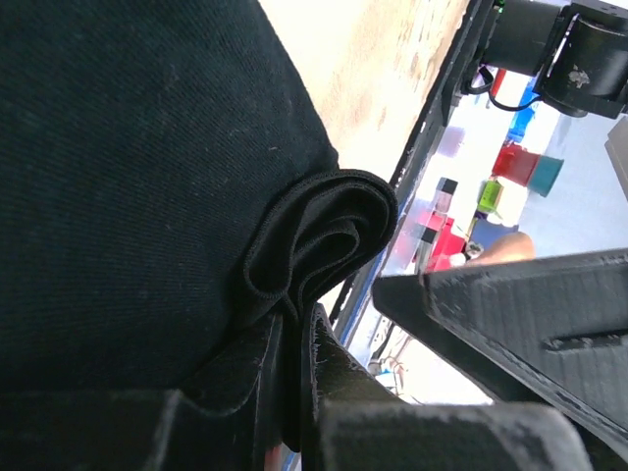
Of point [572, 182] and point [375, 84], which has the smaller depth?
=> point [375, 84]
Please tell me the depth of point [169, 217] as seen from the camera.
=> approximately 80 millimeters
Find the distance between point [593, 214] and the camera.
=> approximately 2422 millimeters
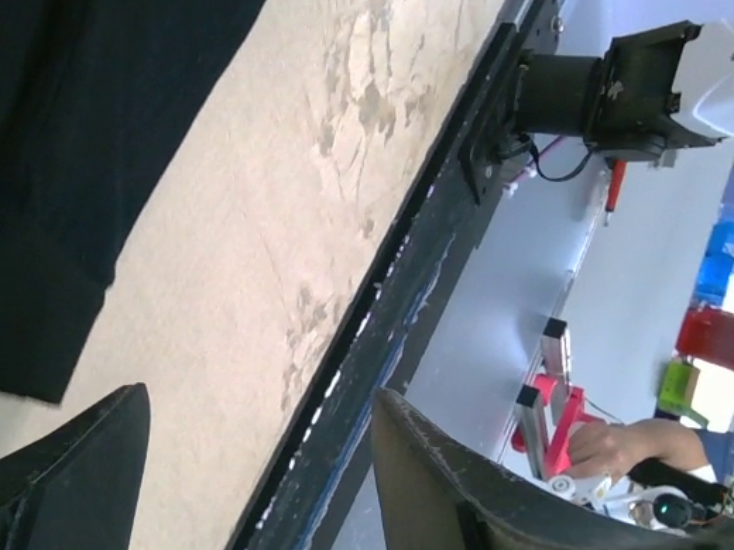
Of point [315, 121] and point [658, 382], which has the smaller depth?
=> point [315, 121]
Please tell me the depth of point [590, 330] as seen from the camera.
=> approximately 2182 millimeters
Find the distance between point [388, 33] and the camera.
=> approximately 356 millimeters
